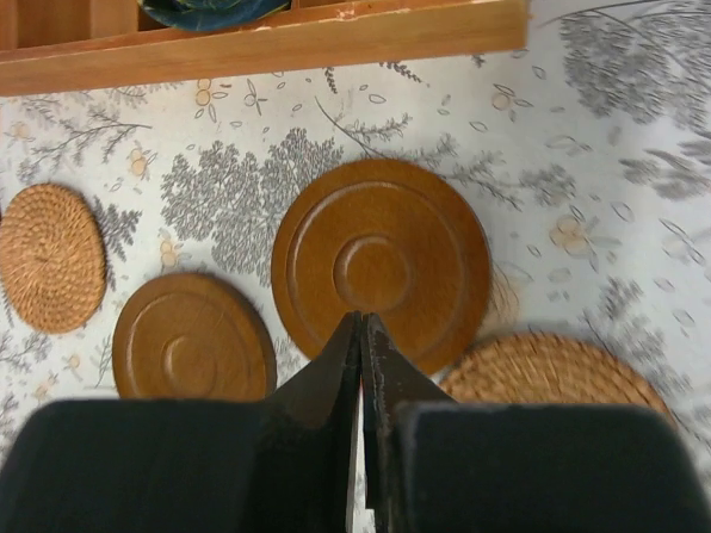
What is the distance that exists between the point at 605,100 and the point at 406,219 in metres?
0.097

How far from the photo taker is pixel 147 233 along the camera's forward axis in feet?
0.930

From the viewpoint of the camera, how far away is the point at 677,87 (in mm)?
181

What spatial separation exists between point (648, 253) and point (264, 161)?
0.615ft

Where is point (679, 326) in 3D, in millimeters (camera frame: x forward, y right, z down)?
(185, 132, 24)

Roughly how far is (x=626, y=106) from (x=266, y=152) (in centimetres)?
17.1

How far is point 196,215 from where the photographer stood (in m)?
0.269

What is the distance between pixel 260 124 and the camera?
0.251 meters

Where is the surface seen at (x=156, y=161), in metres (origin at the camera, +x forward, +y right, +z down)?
(0.278, -0.118, -0.062)

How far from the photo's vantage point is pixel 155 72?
25.2cm

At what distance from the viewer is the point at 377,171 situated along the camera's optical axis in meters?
0.217

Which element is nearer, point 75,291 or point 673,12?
point 673,12

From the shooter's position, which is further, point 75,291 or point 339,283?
point 75,291

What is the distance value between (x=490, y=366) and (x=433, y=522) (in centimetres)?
19.1

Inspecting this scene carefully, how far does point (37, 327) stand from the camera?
31.5 centimetres

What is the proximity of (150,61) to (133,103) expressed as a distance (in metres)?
0.055

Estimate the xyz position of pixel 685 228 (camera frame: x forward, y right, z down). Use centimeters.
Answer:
(18.3, 13.2, -1.5)

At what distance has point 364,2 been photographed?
6.94 inches

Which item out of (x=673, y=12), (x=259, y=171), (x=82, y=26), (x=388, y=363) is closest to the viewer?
(x=388, y=363)

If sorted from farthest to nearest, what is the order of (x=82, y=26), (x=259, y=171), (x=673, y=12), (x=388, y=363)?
(x=82, y=26), (x=259, y=171), (x=673, y=12), (x=388, y=363)

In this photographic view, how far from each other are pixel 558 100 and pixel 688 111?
0.049m

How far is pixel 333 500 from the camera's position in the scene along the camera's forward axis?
2.39 inches

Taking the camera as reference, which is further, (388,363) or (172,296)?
(172,296)
